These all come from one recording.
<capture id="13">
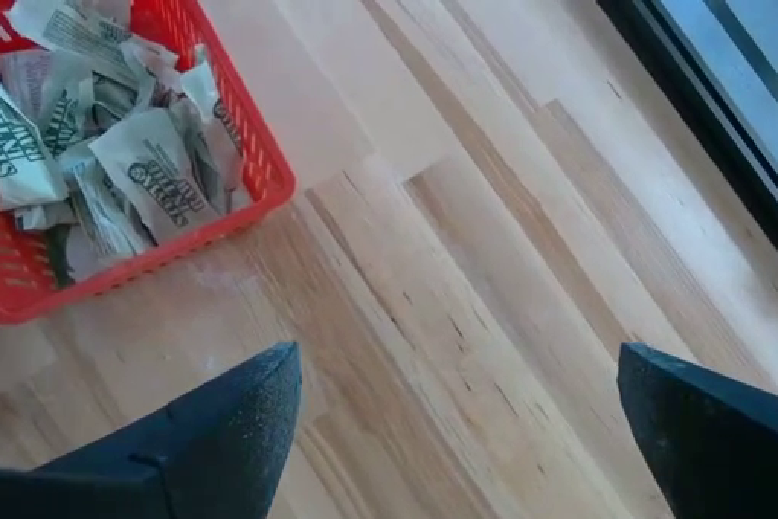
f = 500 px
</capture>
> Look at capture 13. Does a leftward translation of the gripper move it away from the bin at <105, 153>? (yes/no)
No
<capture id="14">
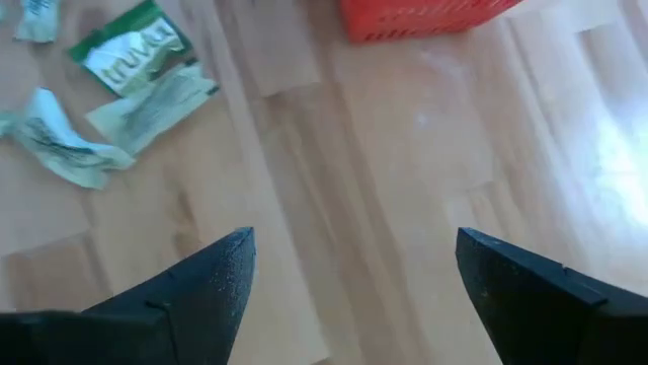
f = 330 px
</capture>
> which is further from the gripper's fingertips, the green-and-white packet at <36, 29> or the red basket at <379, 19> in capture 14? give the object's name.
green-and-white packet
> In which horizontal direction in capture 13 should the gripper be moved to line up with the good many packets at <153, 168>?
left
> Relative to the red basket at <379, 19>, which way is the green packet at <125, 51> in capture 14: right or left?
left
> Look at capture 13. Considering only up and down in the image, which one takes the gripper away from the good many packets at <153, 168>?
down
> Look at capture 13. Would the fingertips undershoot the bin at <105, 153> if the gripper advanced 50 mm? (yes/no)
Yes
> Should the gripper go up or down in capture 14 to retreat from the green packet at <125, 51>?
down
